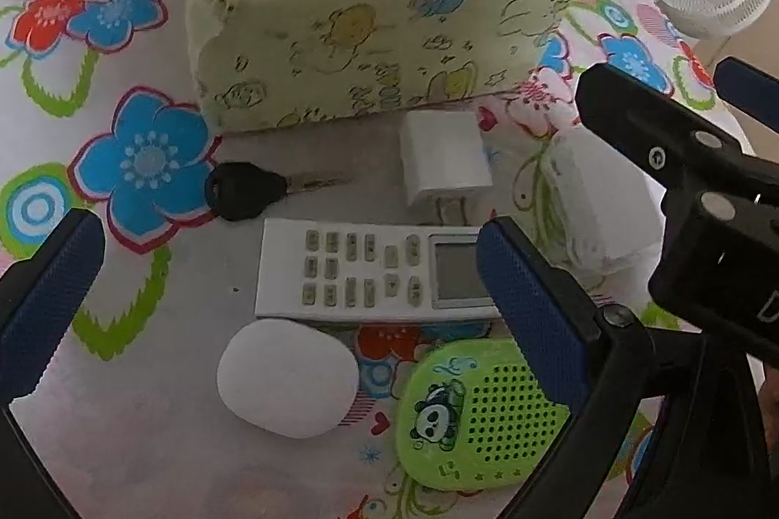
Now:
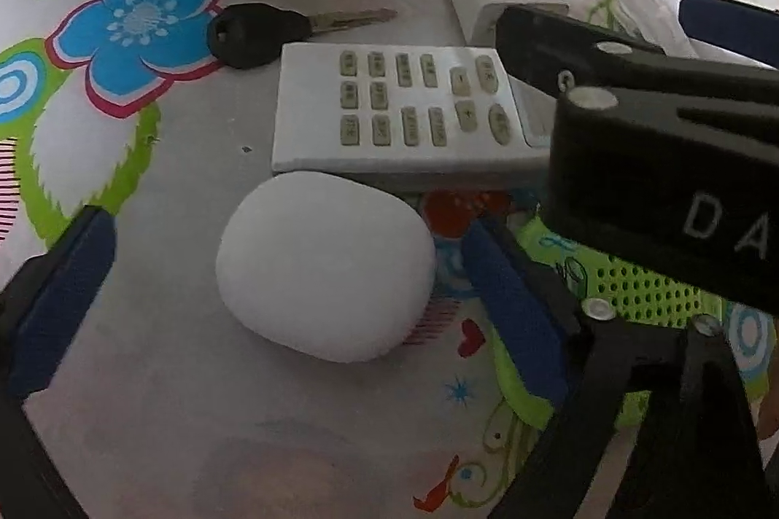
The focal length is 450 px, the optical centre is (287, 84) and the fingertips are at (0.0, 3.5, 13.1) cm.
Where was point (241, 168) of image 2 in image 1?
[232, 304]
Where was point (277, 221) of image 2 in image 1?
[258, 349]
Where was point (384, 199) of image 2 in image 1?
[329, 340]
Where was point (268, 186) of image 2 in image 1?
[252, 326]
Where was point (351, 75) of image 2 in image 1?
[314, 250]
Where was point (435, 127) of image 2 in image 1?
[368, 294]
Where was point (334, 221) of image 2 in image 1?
[295, 352]
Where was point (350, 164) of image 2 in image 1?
[308, 316]
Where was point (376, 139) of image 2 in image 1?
[326, 301]
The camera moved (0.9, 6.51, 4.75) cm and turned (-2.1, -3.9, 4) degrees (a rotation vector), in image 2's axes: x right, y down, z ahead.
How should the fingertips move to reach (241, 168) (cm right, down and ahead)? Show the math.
Same point in image 1: (232, 304)
Lens distortion: too large to triangulate
Depth by eye ≈ 14.0 cm
Right of the camera = (x - centre x) × depth / focal length = (241 - 287) × 14.0 / 450 = -1.4 cm
Down from the camera = (y - centre y) × depth / focal length = (168 - 84) × 14.0 / 450 = 2.6 cm
From the fingertips = (right, down, depth) - fingertips = (-1.4, 2.6, 14.0) - (0.0, 3.5, 13.1) = (-1.4, -0.9, 0.9) cm
Is that point where the fingertips would close? maybe
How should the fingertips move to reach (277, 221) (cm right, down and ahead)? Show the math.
Same point in image 1: (258, 349)
Lens distortion: too large to triangulate
Depth by eye ≈ 11.2 cm
Right of the camera = (x - centre x) × depth / focal length = (277 - 287) × 11.2 / 450 = -0.2 cm
Down from the camera = (y - centre y) × depth / focal length = (221 - 84) × 11.2 / 450 = 3.4 cm
From the fingertips = (right, down, depth) - fingertips = (-0.2, 3.4, 11.2) - (0.0, 3.5, 13.1) = (-0.2, -0.1, -1.9) cm
Is that point where the fingertips would close? yes
